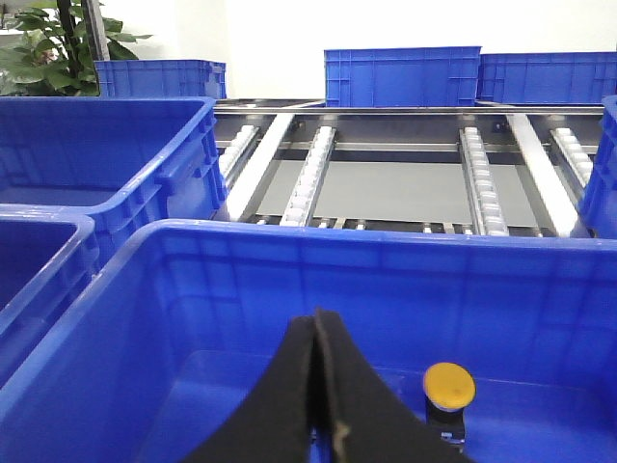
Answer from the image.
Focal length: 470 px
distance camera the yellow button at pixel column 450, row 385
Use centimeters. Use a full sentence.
Along the camera's viewing axis, the yellow button at pixel column 450, row 385 is 36.8 centimeters out.
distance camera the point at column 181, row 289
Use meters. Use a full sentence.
The range from the camera to the point at column 181, row 289 is 0.462 meters.
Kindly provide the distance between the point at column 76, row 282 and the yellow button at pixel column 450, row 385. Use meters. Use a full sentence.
The point at column 76, row 282 and the yellow button at pixel column 450, row 385 sit about 0.322 meters from each other.
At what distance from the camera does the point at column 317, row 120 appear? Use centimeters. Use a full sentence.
The point at column 317, row 120 has a depth from the camera of 106.3 centimeters.
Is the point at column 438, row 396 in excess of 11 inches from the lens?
yes
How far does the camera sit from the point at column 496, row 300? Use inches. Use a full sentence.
The estimated depth of the point at column 496, row 300 from the camera is 15.9 inches.
